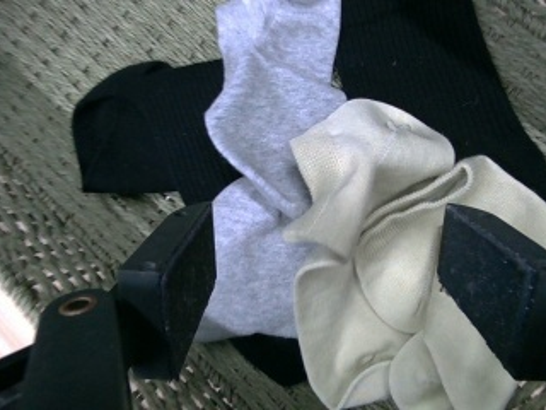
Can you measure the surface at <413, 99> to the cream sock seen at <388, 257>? About 7.9 cm, straight-line.
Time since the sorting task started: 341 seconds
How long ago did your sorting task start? 341 seconds ago.
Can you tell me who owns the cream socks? No, I can't tell who owns them.
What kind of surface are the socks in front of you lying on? They are lying on a woven, greyish surface.
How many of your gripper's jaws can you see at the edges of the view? I can see two gripper jaws.
